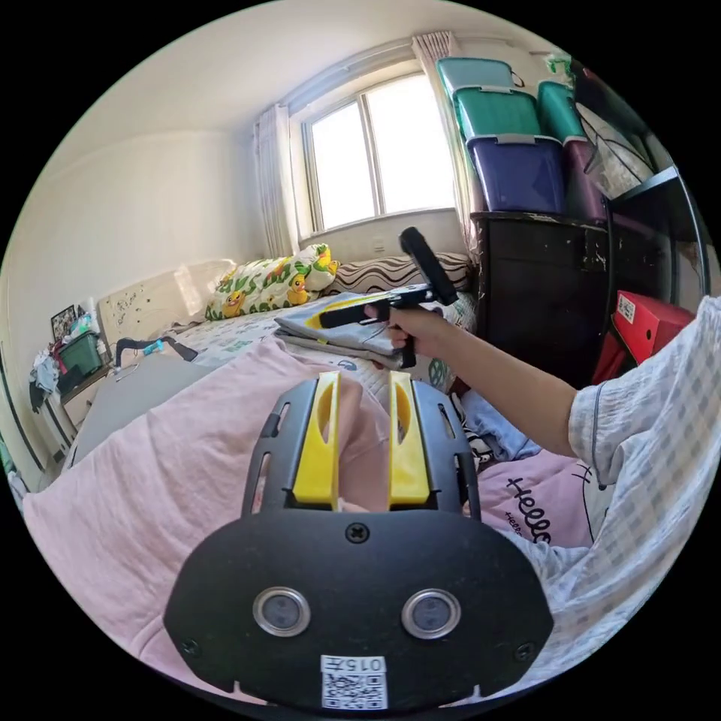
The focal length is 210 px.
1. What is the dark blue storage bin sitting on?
The dark cabinet.
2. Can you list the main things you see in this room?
I can see a bed with clothes and pillows on it, a window with curtains, stacked storage bins, a dark cabinet, a red box and a person's arm holding a gripper.
3. Give the depth of the dark cabinet at (541, 285) relative to the camera.
68.5 cm
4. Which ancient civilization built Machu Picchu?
The Inca civilization built Machu Picchu in the 15th century.
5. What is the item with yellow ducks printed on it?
It looks like a pillow with a duck and leaf pattern.
